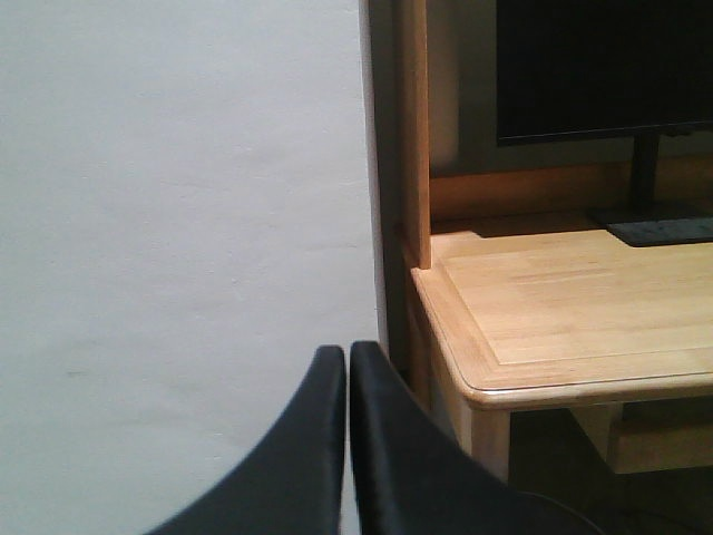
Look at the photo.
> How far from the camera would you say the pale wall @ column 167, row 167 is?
Its depth is about 73.4 cm.
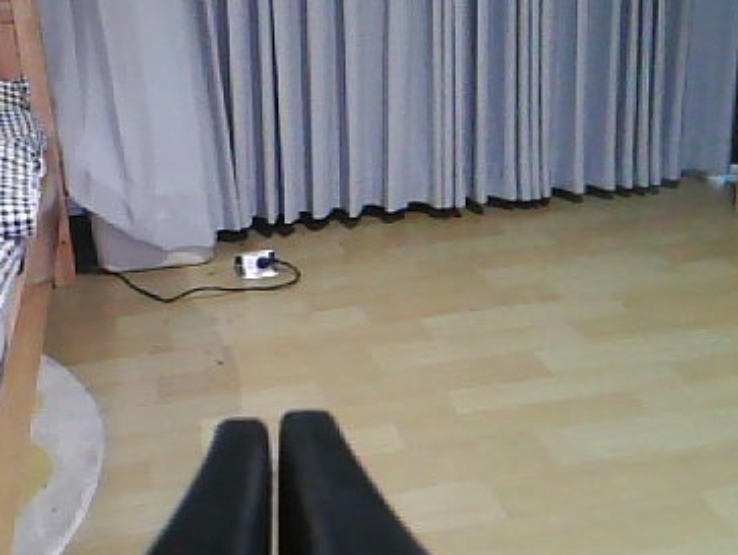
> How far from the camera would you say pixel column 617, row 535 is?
Its depth is about 164.3 cm.
